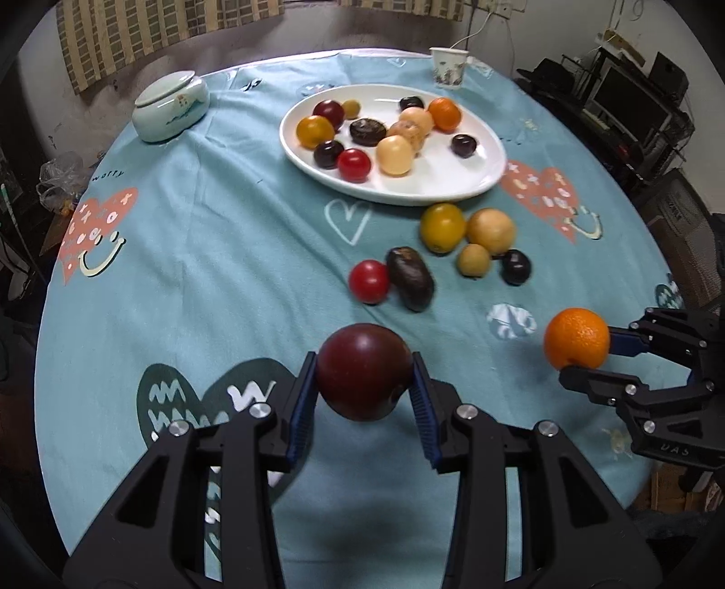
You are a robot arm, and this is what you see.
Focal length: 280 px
Camera-to-spot at pixel <315, 473> range? Reply in plain English.
I'd estimate 14.3 cm.
From the camera's point of view, how much farther is the spot at pixel <286, 188> than the spot at pixel <485, 427>? Reply in plain English.
Depth difference is 18.5 cm.
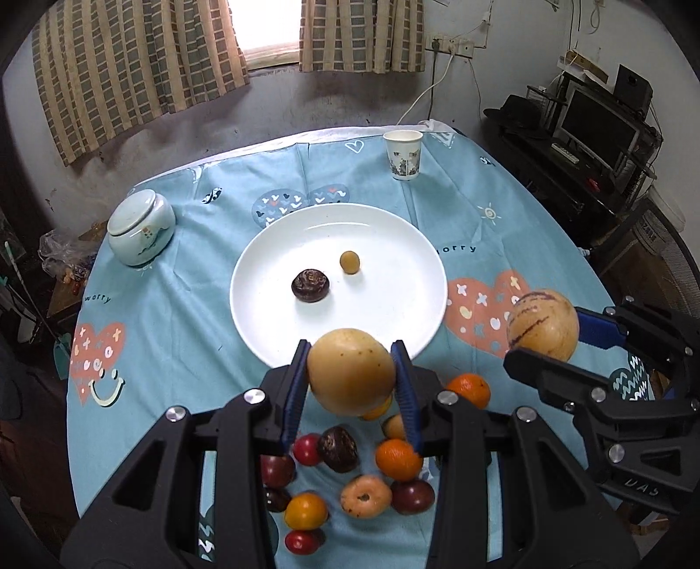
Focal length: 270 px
Camera-to-spot at pixel <520, 201> range? Reply in plain English.
I'd estimate 42.2 cm.
